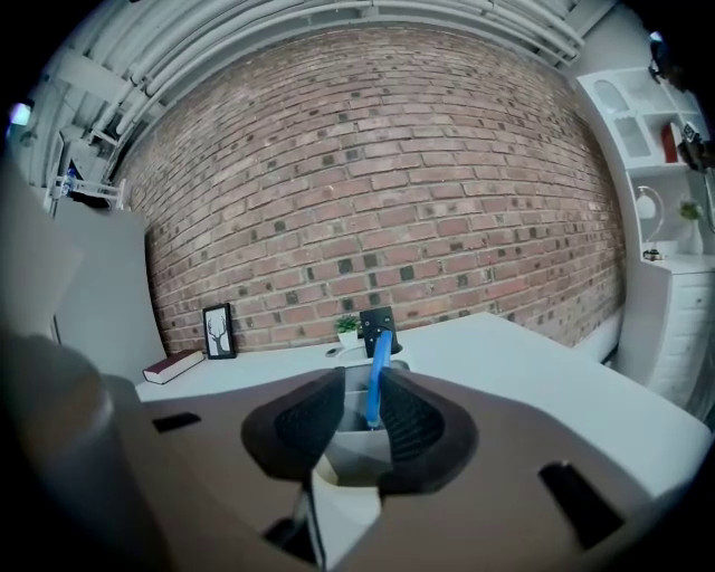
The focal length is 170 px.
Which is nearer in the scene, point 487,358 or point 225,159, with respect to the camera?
point 487,358

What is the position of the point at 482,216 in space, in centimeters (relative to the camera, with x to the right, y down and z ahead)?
(41.5, -23.4, 47.6)

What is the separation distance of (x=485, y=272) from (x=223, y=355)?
98.8cm

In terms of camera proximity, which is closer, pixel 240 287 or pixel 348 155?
pixel 348 155

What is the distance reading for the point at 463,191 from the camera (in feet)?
1.543

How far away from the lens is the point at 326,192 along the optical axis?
492 millimetres

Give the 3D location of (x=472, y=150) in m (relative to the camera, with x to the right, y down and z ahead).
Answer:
(0.410, -0.492, 0.449)

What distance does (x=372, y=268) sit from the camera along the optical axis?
0.510 metres

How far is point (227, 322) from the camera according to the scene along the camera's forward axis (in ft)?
1.724

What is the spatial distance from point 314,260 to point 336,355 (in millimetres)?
290

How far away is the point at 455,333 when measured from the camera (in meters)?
0.409

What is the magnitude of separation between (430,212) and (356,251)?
26.4 centimetres

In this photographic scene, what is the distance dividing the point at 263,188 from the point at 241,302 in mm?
416

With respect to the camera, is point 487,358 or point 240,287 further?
point 240,287

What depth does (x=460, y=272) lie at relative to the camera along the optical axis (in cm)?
49.8

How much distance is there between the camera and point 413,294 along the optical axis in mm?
512

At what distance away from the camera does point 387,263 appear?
1.661ft
